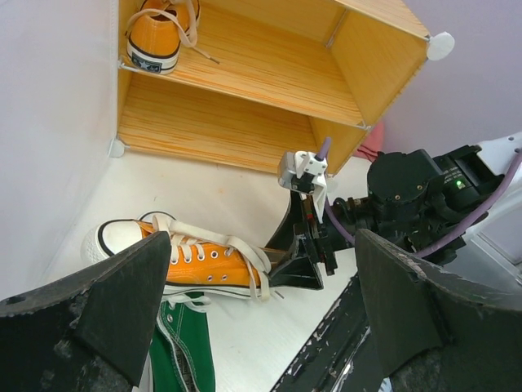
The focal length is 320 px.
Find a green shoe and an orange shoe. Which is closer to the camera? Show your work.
Green shoe: at (180, 351), depth ≈ 32.9 cm
Orange shoe: at (210, 261), depth ≈ 36.2 cm
Depths: 32.9 < 36.2
Closer to the camera: green shoe
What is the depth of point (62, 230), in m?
0.39
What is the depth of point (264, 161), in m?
0.62
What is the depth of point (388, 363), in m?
0.11
